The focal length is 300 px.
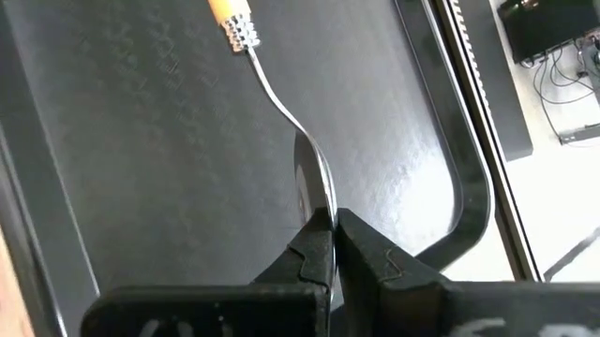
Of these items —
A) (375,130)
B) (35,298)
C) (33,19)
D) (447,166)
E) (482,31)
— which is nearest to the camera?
(35,298)

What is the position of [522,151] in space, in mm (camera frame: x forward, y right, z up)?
(2064, 1484, 113)

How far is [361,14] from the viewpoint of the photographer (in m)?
0.289

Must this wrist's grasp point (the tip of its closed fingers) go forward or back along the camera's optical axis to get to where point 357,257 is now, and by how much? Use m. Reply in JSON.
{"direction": "back", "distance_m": 0.036}

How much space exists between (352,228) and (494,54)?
8.319 feet

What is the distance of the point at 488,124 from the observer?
1.088ft

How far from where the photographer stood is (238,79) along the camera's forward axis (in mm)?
214

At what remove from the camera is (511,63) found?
7.241 feet

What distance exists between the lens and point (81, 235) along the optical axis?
0.154 m

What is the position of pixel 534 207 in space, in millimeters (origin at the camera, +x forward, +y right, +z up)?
(2017, 1532, -266)

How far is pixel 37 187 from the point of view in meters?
0.142

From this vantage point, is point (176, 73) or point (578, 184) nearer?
point (176, 73)

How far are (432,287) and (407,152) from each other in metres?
0.256

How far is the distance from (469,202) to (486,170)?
3.6 cm

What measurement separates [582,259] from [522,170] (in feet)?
2.928

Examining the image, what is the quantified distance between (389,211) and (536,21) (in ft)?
8.579

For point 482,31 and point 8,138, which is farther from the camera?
point 482,31

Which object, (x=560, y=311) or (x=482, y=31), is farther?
(x=482, y=31)

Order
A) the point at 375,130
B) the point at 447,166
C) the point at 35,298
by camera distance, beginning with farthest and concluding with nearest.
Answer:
1. the point at 447,166
2. the point at 375,130
3. the point at 35,298

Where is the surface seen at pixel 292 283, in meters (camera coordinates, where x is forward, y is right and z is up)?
(0.057, -0.003, -0.022)

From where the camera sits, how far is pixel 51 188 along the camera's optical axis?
149 millimetres

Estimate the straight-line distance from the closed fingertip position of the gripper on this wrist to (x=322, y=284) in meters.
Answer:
0.052

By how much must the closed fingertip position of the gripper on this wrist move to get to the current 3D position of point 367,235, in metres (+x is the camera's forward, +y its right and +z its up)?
(-0.028, 0.006, 0.000)

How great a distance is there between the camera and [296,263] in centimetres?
6.5

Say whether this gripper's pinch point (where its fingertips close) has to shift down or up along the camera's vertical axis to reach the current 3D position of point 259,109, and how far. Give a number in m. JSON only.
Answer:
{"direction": "up", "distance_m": 0.061}

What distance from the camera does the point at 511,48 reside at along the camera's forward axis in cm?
224.9

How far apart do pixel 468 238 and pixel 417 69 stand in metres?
0.174
